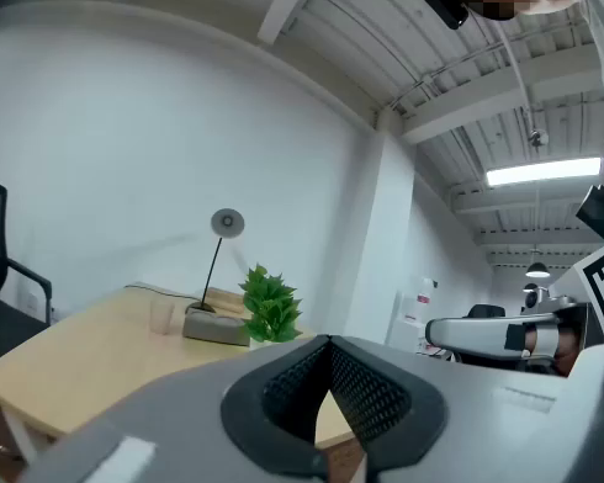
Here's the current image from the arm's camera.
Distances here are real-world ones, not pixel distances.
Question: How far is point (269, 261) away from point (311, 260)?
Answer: 0.32 m.

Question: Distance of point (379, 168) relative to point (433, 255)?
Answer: 1.68 m.

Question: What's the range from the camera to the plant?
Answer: 0.50 m.

